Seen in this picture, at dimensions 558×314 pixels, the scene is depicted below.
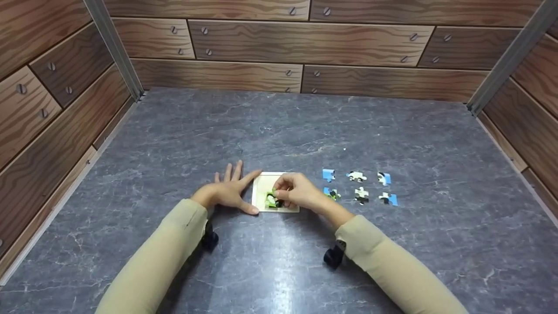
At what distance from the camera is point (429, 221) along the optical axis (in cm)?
52.1

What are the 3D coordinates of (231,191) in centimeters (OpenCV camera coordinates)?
(-8.2, 8.5, 50.1)

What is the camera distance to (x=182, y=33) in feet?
2.368

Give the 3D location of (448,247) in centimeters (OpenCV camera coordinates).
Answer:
(36.4, 19.5, 48.5)

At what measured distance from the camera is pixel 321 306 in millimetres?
416

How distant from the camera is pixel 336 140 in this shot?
0.684 metres

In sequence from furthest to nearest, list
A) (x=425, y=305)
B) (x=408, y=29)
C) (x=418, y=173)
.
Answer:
(x=408, y=29), (x=418, y=173), (x=425, y=305)

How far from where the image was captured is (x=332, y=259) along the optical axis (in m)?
0.438

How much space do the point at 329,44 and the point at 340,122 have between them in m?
0.236

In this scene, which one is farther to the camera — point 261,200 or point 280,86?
point 280,86

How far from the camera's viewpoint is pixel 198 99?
2.686ft

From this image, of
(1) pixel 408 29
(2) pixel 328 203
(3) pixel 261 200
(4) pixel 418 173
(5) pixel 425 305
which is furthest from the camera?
(1) pixel 408 29

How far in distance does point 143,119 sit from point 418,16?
0.847 meters

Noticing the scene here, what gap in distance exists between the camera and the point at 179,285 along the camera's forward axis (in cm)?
43.8

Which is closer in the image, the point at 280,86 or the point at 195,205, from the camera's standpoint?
the point at 195,205

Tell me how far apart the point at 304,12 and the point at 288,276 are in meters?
0.659

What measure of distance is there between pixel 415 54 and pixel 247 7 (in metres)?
0.519

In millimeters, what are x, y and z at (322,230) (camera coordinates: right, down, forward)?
(111, 168, 504)

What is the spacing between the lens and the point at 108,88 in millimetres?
752

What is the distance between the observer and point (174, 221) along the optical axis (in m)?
0.400

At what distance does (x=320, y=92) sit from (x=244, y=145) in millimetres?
359

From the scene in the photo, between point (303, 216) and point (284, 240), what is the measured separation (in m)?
0.069

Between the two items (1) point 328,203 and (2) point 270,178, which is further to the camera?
(2) point 270,178
